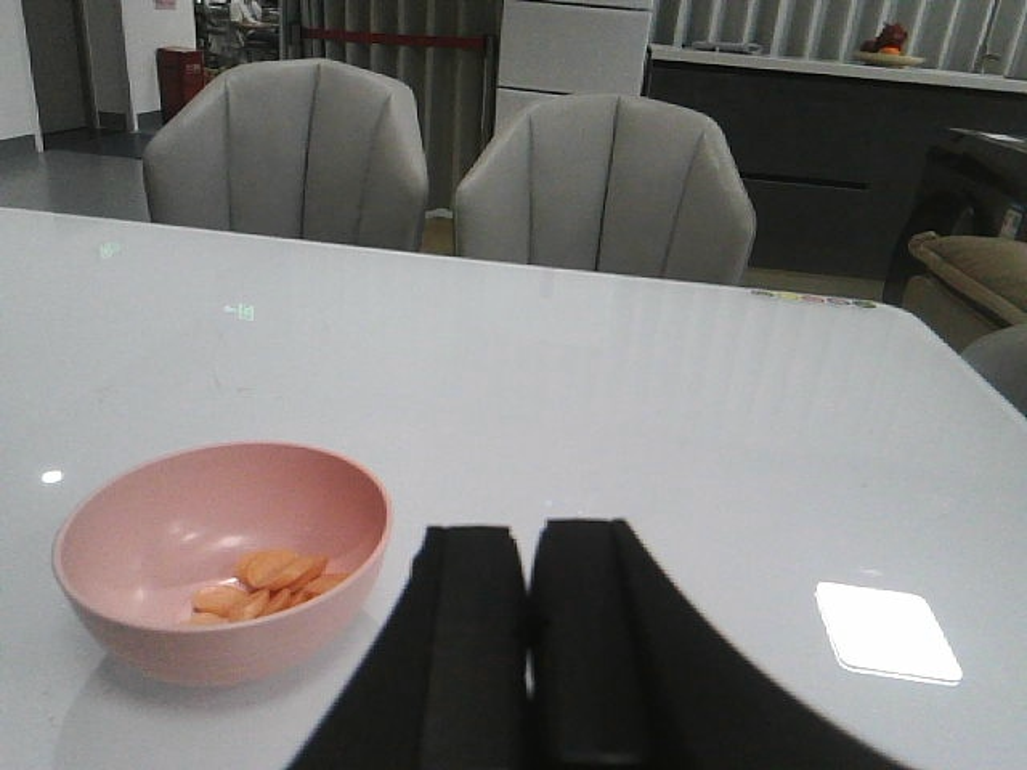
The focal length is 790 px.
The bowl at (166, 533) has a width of 12.1 centimetres.
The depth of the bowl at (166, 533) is 36.2 centimetres.
